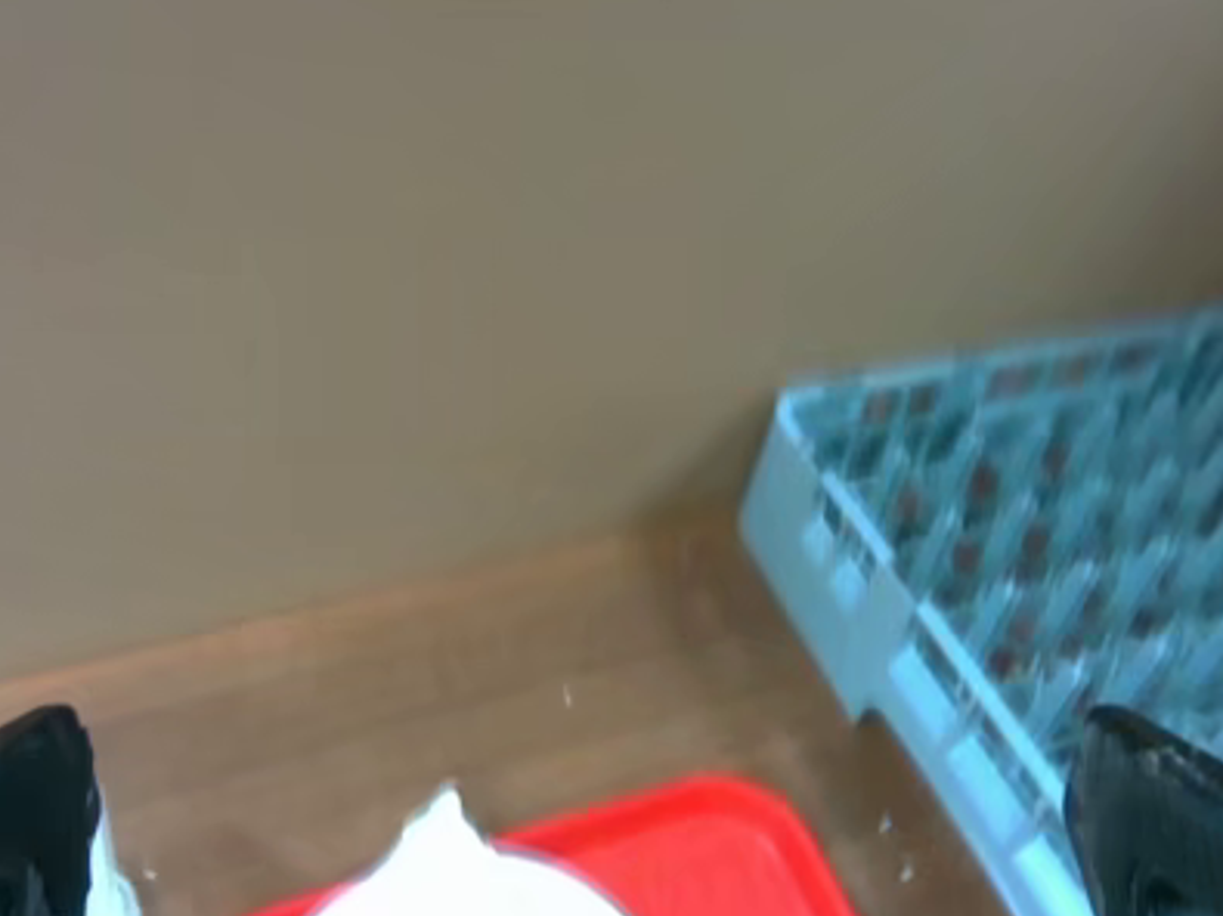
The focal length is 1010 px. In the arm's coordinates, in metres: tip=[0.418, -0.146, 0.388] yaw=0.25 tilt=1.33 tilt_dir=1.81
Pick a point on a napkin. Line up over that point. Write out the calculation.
Napkin: at (465, 880)
Going straight down, the gripper lands: below the image
Offset right in the image ≈ -0.037 m
Offset up in the image ≈ 0.159 m
Image right, in the arm's axes = (cos(yaw), sin(yaw)) = (cos(0.25), sin(0.25)) = (0.969, 0.247)
Image up, in the arm's axes = (-sin(yaw), cos(yaw)) = (-0.247, 0.969)
Move = offset right * image right + offset up * image up = -0.037 * (0.969, 0.247) + 0.159 * (-0.247, 0.969) = (-0.075, 0.145) m
Goal = tip + move = (0.418, -0.146) + (-0.075, 0.145) = (0.343, -0.001) m
Length of the move = sqrt((-0.075)^2 + 0.145^2) = 0.163 m
Lined up before moving (within 0.02 m)? 0.163 >= 0.02, so no
